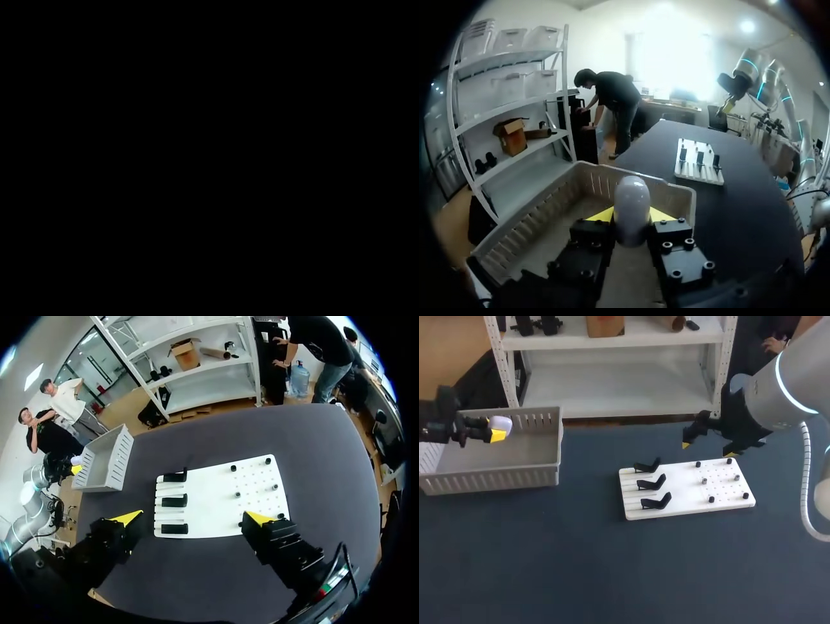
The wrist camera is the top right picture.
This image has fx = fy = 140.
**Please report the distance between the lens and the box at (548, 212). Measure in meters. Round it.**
0.20 metres

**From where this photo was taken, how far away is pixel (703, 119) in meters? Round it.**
2.36 metres

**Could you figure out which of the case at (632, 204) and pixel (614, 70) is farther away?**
pixel (614, 70)

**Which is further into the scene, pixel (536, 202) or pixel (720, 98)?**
pixel (720, 98)

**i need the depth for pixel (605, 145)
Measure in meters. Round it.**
2.22 metres

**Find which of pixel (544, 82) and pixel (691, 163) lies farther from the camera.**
pixel (544, 82)

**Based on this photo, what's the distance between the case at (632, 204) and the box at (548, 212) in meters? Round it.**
0.21 metres

